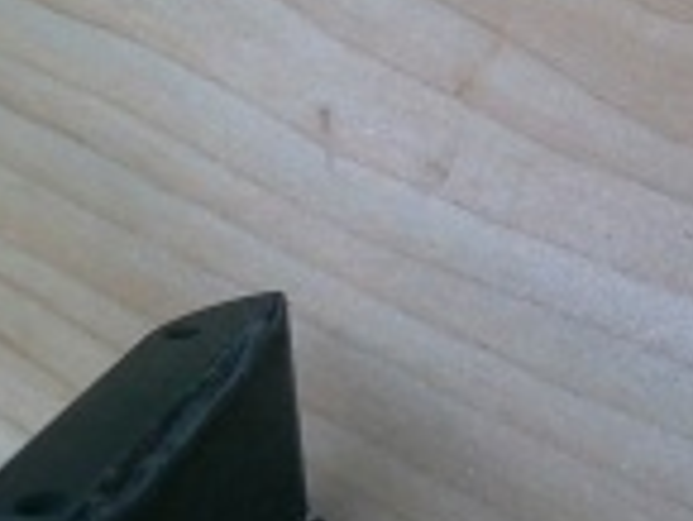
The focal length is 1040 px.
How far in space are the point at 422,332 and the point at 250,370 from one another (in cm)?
3.5

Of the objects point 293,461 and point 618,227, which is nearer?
point 293,461

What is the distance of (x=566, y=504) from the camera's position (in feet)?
0.336

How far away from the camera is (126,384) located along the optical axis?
0.081m

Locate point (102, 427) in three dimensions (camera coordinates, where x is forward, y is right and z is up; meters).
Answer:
(0.075, -0.016, -0.011)

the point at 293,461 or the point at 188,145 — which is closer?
the point at 293,461

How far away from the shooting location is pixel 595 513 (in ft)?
0.332

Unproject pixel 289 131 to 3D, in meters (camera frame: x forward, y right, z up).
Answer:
(0.133, -0.006, 0.016)

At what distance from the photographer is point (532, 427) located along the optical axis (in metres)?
0.107

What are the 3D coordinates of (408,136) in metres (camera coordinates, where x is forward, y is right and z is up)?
(0.129, 0.008, 0.015)

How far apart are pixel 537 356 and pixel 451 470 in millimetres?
15

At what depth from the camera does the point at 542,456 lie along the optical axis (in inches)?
4.15

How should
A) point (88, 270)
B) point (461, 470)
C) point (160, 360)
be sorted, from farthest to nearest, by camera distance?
1. point (88, 270)
2. point (461, 470)
3. point (160, 360)

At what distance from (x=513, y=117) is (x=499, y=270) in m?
0.021

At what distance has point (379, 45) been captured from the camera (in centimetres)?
13.7

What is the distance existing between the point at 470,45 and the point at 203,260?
4.3cm

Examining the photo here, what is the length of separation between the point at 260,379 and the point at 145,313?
0.136 feet

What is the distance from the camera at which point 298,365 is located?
11.7cm

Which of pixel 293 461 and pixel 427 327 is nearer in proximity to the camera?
pixel 293 461

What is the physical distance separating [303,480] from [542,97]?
55mm

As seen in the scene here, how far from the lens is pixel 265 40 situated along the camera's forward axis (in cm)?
14.1

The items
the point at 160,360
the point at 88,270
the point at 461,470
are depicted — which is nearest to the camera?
the point at 160,360

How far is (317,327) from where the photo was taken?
0.389ft
